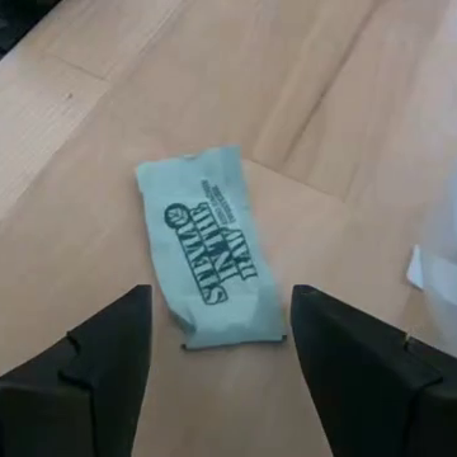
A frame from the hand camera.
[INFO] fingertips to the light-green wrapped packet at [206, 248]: 17 millimeters
